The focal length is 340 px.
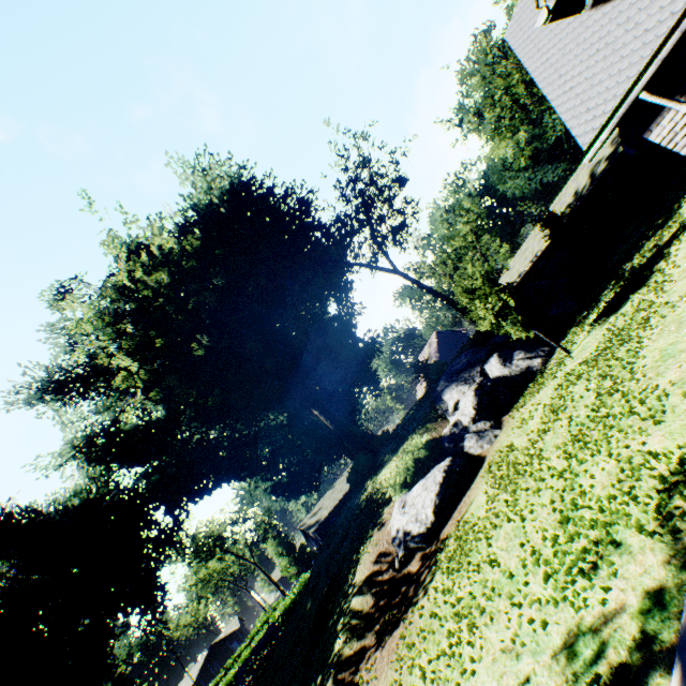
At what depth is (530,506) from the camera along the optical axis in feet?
23.1

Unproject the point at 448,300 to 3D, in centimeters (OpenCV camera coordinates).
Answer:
(808, -324, 2625)

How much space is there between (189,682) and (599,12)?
374 feet

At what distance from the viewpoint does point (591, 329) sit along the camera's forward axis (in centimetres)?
1243

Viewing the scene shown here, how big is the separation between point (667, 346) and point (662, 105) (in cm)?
433

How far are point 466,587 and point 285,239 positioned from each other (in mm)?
23659

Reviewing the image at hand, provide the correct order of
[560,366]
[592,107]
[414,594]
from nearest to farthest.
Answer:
[592,107] → [414,594] → [560,366]

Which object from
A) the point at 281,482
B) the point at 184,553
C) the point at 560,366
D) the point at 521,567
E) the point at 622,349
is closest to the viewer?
the point at 521,567

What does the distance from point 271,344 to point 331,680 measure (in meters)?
22.4

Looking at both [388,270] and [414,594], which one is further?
[388,270]

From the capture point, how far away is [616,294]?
1274 centimetres

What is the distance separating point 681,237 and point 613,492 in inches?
401

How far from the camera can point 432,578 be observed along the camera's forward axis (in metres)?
8.88

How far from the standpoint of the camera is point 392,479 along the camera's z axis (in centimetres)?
1441

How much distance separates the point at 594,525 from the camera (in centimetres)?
481

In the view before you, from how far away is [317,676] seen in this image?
34.0ft

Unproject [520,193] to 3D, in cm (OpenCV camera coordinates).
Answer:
(3950, -3329, 7638)

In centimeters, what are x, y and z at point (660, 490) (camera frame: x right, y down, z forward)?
(390, 181, 421)

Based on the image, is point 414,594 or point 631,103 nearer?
point 631,103

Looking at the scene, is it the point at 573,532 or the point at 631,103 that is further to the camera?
the point at 631,103

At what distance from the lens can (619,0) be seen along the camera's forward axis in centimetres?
642

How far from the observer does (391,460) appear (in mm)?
18109

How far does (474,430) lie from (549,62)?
1192cm
